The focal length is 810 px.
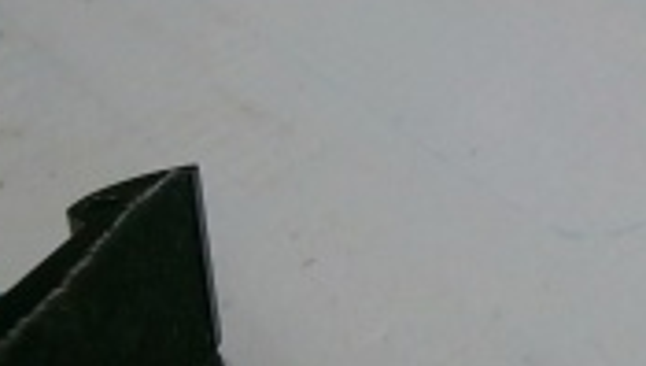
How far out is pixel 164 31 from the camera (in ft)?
1.353

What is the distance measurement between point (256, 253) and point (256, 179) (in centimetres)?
3.9

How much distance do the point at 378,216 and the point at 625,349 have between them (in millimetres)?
105

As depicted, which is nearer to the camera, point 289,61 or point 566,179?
point 566,179

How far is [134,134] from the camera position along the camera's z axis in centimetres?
35.5

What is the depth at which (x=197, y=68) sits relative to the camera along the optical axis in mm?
389

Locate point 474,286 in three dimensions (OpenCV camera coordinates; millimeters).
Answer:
(55, 37, 284)

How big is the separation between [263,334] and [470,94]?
0.153m

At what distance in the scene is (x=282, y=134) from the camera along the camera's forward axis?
351 mm

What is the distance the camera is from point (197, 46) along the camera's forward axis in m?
0.402

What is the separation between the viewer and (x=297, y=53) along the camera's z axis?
39.5 cm

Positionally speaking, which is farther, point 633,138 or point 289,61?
point 289,61

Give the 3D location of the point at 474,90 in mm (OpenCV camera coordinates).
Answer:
(71, -43, 368)

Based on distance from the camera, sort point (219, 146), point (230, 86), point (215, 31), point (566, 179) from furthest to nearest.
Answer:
1. point (215, 31)
2. point (230, 86)
3. point (219, 146)
4. point (566, 179)

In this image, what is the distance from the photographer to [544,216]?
307 millimetres

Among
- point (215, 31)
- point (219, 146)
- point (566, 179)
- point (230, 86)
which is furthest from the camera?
point (215, 31)

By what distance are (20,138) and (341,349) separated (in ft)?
0.558

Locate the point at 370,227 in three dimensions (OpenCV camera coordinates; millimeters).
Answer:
(19, 17, 308)

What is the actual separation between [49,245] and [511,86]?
20.3 cm

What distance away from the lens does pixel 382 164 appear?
33.4 cm

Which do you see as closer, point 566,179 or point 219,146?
point 566,179

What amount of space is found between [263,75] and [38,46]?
0.107 metres

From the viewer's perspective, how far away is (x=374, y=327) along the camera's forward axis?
275 mm
